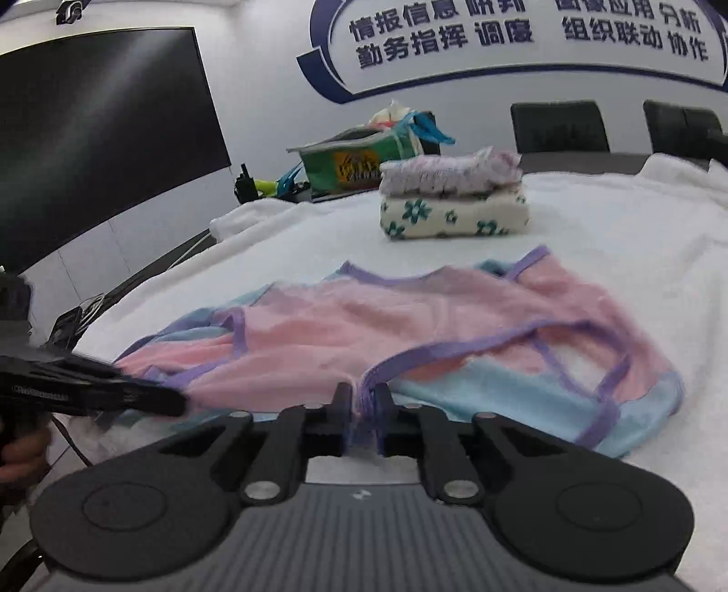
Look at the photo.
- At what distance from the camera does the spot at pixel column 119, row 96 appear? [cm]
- 151.0 centimeters
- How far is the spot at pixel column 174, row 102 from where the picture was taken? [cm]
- 192.8 centimeters
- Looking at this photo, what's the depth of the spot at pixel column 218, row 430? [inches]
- 3.0 inches
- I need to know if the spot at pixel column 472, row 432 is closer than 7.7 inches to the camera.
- Yes
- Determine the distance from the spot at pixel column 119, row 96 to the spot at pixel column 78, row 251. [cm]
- 110.0 centimeters
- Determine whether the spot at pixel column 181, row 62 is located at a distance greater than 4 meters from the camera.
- No
